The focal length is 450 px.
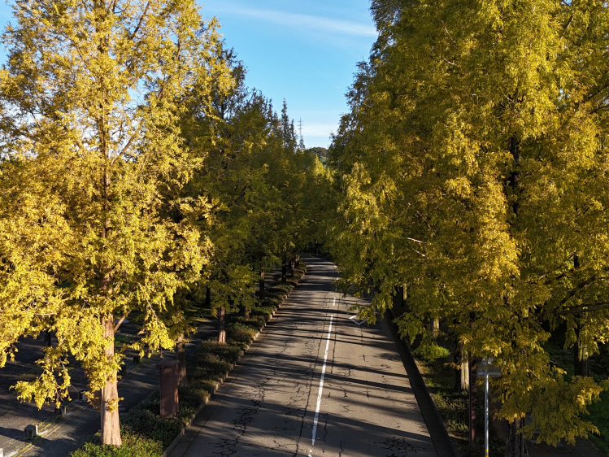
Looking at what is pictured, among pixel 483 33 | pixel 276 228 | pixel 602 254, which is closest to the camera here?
pixel 602 254

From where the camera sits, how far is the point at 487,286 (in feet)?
29.1

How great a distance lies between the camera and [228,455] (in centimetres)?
1287

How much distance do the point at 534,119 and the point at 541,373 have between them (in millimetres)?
4935

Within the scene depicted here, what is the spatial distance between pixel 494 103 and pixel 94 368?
35.1 ft

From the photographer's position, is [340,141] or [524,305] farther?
[340,141]

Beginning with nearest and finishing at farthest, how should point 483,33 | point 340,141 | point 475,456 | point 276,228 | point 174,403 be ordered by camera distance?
point 483,33, point 475,456, point 174,403, point 340,141, point 276,228

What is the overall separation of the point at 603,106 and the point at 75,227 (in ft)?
40.6

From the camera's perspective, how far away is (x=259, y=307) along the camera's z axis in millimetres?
31428

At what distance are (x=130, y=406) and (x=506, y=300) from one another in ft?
44.6

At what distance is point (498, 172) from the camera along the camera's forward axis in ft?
31.3

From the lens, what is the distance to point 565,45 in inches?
386

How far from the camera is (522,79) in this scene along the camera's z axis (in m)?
8.72

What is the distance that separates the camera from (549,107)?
349 inches

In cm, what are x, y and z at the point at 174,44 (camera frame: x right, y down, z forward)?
(-378, -534, 1281)

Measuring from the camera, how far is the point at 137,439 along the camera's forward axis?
1295 cm

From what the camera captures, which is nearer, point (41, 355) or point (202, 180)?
point (202, 180)

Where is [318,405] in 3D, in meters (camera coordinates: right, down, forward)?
(0.50, 6.52, 16.46)

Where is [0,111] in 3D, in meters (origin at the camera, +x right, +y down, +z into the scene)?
(-7.61, -2.92, 10.92)

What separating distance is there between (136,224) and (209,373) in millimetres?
10871

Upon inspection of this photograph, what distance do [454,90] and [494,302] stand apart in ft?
16.2

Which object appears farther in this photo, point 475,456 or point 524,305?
point 475,456

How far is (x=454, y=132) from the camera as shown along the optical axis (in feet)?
31.1
